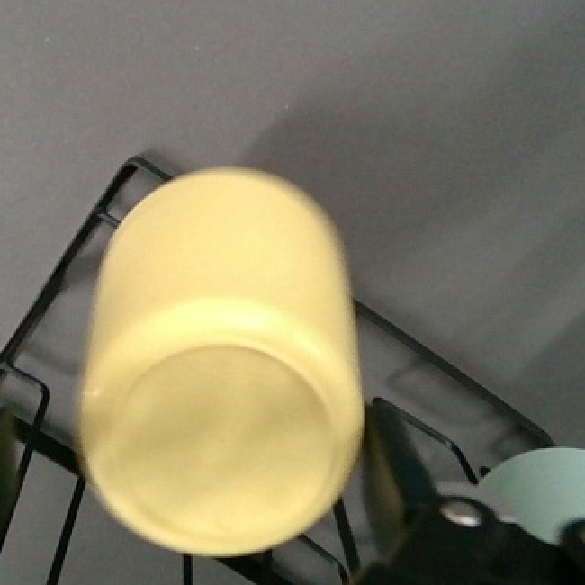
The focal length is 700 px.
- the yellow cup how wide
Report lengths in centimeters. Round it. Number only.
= 6
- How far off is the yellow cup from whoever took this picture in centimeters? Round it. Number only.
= 14
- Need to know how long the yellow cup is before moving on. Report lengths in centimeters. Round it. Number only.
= 10
